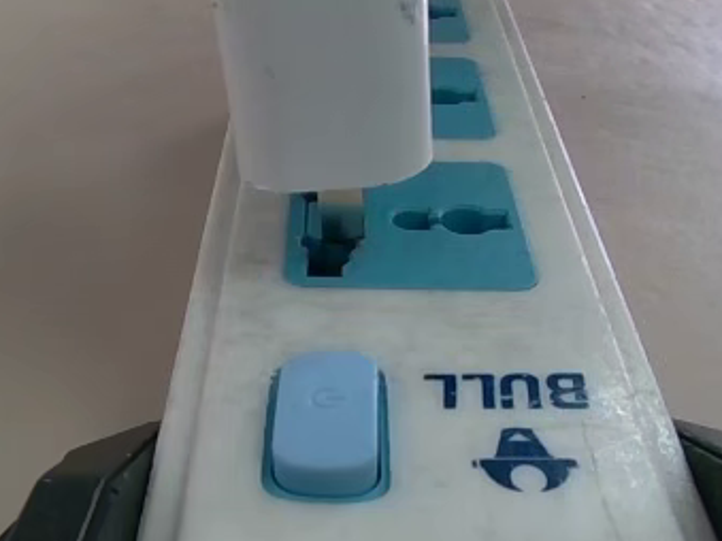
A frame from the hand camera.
Operator: Reading across the image the way English is read, which one comes earlier, the blue switch button at pixel (x=329, y=395) or the power strip at pixel (x=469, y=522)?
[a] the power strip
[b] the blue switch button
Robot: [b] the blue switch button
Operator: Which has fewer pixel columns between it and the image's left edge: the power strip at pixel (x=469, y=522) or the blue switch button at pixel (x=329, y=395)?
[a] the power strip
[b] the blue switch button
Robot: [b] the blue switch button
